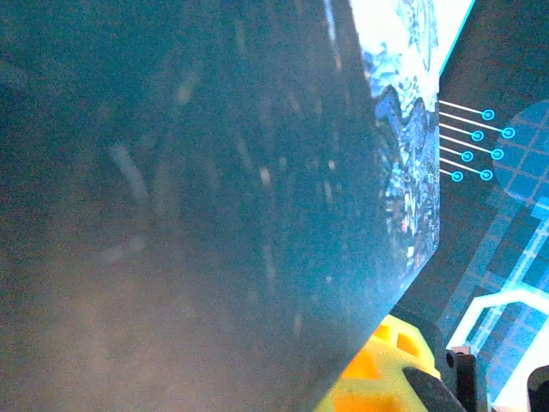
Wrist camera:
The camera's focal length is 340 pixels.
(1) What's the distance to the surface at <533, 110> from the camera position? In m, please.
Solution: 0.519 m
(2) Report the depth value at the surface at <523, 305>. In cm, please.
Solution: 52.3 cm
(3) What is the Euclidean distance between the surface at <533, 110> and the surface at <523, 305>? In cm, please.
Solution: 30.7 cm
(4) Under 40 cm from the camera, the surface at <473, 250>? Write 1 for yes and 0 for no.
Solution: 0
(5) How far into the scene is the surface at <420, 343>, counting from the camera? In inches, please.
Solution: 4.9 in
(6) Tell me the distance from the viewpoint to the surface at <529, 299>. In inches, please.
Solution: 20.4 in
